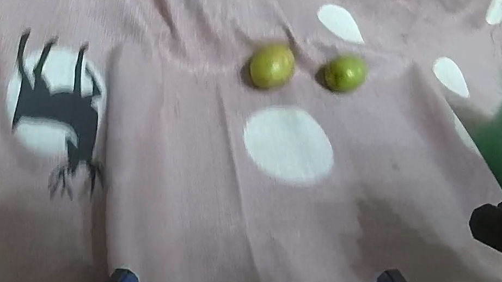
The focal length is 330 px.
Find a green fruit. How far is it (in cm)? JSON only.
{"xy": [271, 65], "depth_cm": 24.5}
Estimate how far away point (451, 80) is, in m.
0.40
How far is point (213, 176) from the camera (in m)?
0.20
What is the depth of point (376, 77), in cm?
30.9
